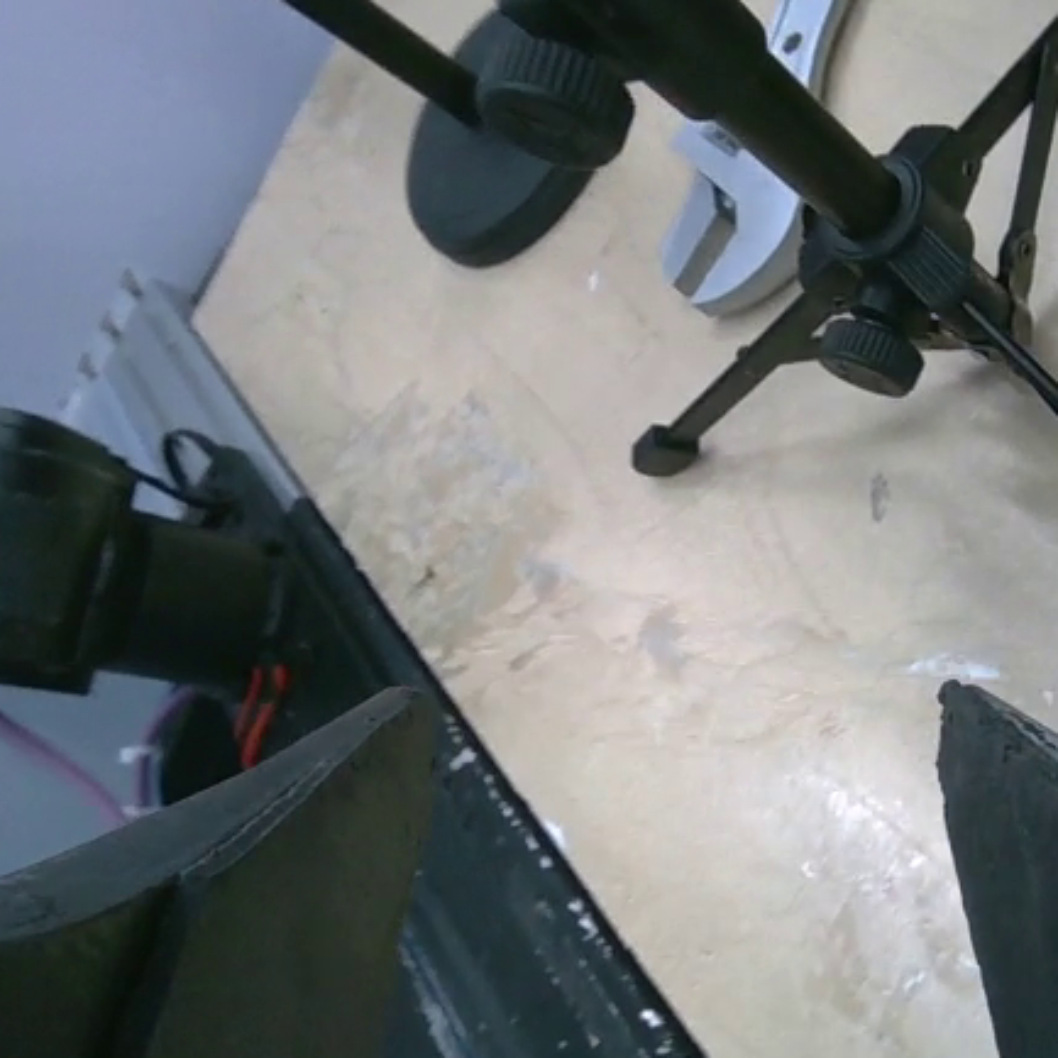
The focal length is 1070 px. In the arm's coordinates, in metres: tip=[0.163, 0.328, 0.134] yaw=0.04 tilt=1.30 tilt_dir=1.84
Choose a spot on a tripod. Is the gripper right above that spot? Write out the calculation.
Tripod: at (902, 250)
Going straight down, the gripper lands at: (1018, 865)
Gap right in the picture ≈ 0.025 m (measured in the arm's xy plane; from this camera angle, the point appears left of the landing spot)
Gap up in the picture ≈ 0.105 m
Picture right, in the arm's axes = (cos(yaw), sin(yaw)) = (cos(0.04), sin(0.04)) = (0.999, 0.040)
Picture up, in the arm's axes = (-sin(yaw), cos(yaw)) = (-0.040, 0.999)
Move = gap right × picture right + gap up × picture up = 0.025 × (0.999, 0.040) + 0.105 × (-0.040, 0.999) = (0.021, 0.106) m
Goal = tip + move = (0.163, 0.328) + (0.021, 0.106) = (0.184, 0.434) m
Distance to move = √(0.021² + 0.106²) = 0.108 m
Lined up (within 0.02 m)? 0.108 ≥ 0.02, so no
